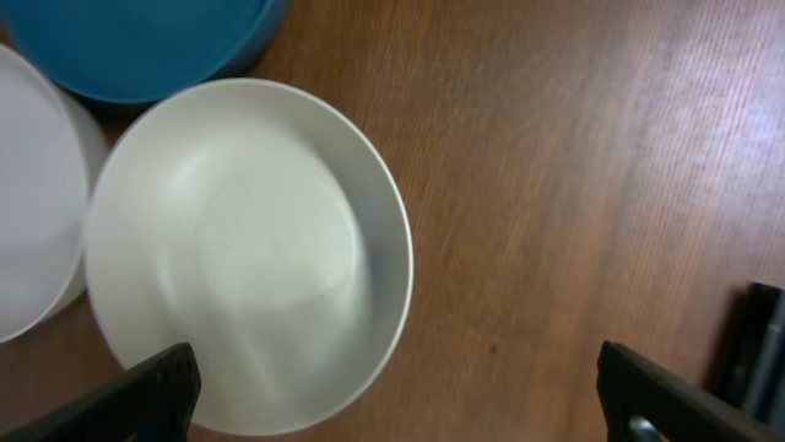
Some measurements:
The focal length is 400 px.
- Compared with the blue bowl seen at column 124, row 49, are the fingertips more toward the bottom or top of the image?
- The fingertips are closer to the bottom edge than the blue bowl seen at column 124, row 49.
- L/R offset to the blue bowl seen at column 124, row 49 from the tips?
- 18.5 centimetres left or so.
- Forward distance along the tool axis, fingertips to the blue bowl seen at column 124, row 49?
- Looks like 22.5 centimetres.
